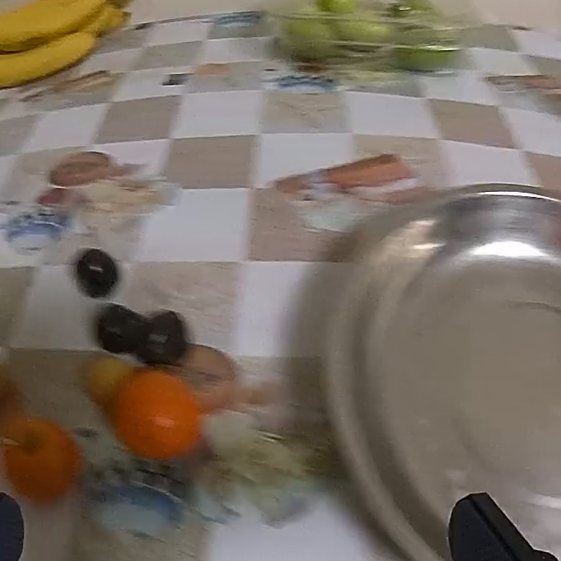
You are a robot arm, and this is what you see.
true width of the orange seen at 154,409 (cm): 4
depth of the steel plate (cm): 23
